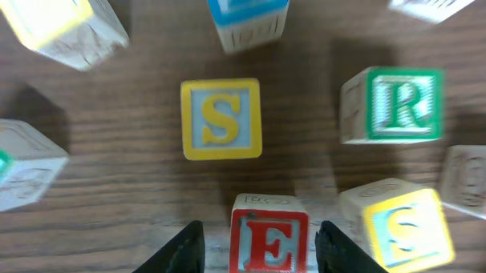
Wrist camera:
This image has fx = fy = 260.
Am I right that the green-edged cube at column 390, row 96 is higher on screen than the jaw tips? Yep.
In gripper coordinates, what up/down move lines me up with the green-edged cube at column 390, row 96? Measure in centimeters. Up: 4.5 cm.
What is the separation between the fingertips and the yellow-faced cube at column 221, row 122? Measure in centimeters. 4.4 cm.
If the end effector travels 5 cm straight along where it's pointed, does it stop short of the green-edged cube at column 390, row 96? Nope.
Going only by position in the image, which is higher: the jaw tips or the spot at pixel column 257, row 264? The jaw tips.
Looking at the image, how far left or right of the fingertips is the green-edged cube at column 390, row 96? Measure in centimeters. Right: 5.2 cm.
